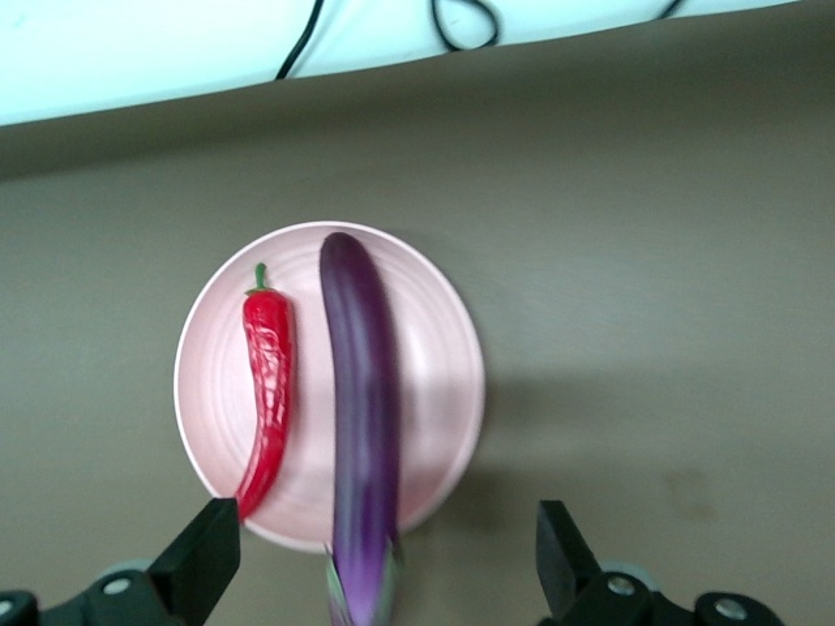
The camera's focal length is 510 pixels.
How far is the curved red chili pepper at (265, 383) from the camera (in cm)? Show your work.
Real size ≈ 13.1 cm
Edge pixels: (261, 500), (270, 288)
Apparent size = sqrt((270 - 261)^2 + (500 - 288)^2) = 212 px
Depth = focal length * real size / apparent size = 510 * 13.1 / 212 = 31.5 cm
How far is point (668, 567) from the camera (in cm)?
28.6
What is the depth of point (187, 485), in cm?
34.9
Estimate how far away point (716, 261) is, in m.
0.291
